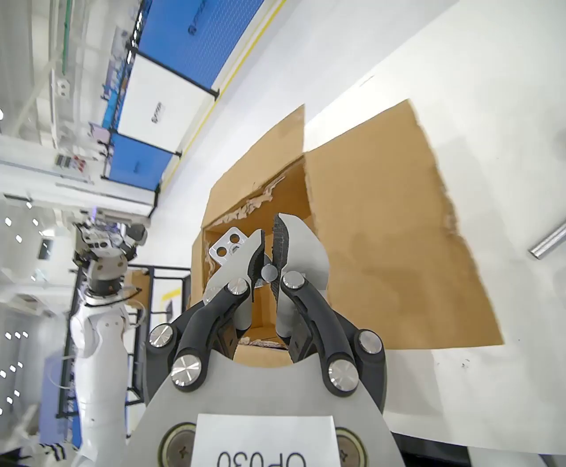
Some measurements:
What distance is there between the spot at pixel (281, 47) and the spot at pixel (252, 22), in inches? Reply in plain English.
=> The spot at pixel (281, 47) and the spot at pixel (252, 22) are 29.5 in apart.
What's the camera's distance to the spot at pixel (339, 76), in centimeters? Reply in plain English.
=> The spot at pixel (339, 76) is at a depth of 133.6 cm.
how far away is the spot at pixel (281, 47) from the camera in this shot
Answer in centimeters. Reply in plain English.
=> Looking through the camera, the spot at pixel (281, 47) is about 190.6 cm away.
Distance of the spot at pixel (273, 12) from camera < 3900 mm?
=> yes
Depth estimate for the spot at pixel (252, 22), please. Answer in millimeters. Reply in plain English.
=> The camera is separated from the spot at pixel (252, 22) by 2228 mm.
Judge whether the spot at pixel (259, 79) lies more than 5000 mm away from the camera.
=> no
